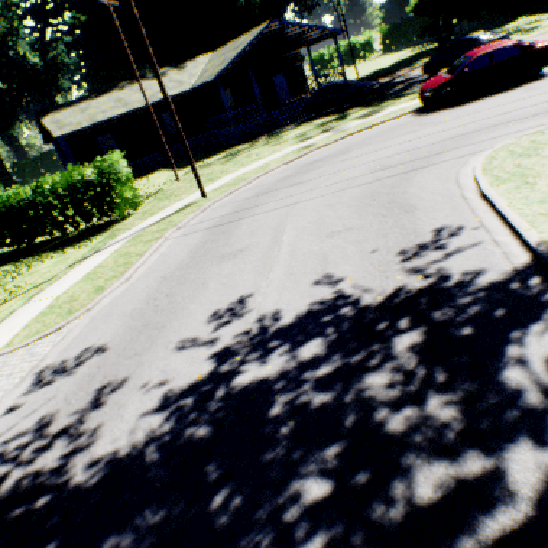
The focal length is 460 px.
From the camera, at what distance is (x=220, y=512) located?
15.3 feet

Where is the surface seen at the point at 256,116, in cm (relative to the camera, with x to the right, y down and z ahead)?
(-135, -1196, 3436)

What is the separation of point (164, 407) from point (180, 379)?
0.58 meters

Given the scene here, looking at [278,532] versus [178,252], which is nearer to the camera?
[278,532]

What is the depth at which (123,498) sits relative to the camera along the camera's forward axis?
519cm

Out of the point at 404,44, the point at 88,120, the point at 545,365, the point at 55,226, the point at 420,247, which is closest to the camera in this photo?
the point at 545,365

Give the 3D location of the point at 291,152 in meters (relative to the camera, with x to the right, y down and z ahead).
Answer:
(0.76, -5.54, 20.77)

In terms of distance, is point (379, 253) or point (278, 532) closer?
point (278, 532)

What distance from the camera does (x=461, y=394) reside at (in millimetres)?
5102

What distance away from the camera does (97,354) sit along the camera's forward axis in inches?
339

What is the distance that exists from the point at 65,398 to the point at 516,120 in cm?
1394

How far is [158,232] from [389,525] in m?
12.9

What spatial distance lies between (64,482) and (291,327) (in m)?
3.73

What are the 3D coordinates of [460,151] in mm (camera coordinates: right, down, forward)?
(5097, -3406, 12891)

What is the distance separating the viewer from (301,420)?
5459 millimetres

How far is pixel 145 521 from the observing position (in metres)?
4.82

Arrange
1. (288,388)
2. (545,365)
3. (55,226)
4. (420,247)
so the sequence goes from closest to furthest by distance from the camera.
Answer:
1. (545,365)
2. (288,388)
3. (420,247)
4. (55,226)

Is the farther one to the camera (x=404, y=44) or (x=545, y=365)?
(x=404, y=44)

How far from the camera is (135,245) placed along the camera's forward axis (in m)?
14.8

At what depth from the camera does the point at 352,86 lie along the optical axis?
28179 mm

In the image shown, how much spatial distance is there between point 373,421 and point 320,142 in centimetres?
1733

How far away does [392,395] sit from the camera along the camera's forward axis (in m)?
5.38

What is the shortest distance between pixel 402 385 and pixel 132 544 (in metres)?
3.30
